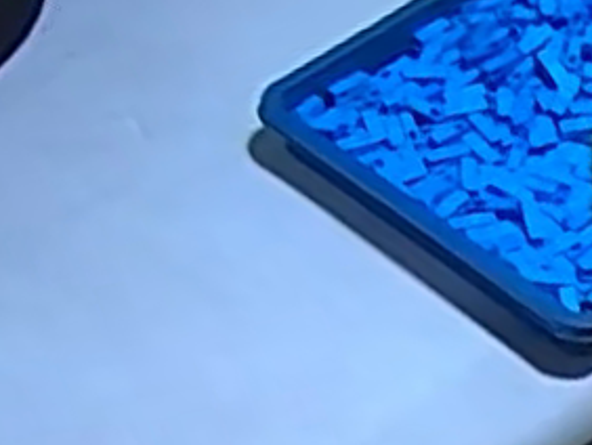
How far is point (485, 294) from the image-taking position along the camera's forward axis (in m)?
0.68

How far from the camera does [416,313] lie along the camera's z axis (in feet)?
2.23

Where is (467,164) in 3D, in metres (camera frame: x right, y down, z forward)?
(0.090, -0.030, 0.743)

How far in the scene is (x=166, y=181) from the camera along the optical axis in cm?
76.9

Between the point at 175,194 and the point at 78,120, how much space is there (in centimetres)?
8.4

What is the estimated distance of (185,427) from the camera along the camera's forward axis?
64.7cm

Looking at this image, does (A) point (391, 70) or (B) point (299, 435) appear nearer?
(B) point (299, 435)

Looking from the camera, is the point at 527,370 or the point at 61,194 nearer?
the point at 527,370

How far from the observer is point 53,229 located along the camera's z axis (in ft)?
2.41

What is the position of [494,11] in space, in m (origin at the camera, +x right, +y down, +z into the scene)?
(0.113, -0.120, 0.812)

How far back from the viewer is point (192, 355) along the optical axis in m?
0.67

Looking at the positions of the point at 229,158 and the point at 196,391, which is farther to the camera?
the point at 229,158

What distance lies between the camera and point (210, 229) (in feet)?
2.40

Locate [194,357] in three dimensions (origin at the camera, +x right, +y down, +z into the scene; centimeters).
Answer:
(-4.9, 6.5, 67.1)

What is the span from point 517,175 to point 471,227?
0.172 feet

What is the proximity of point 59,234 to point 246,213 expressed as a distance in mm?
99

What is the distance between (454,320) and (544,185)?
10.3 centimetres

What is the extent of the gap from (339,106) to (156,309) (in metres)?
0.16

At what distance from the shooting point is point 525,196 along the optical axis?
730mm

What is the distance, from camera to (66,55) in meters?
0.85

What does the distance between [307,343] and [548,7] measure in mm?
268
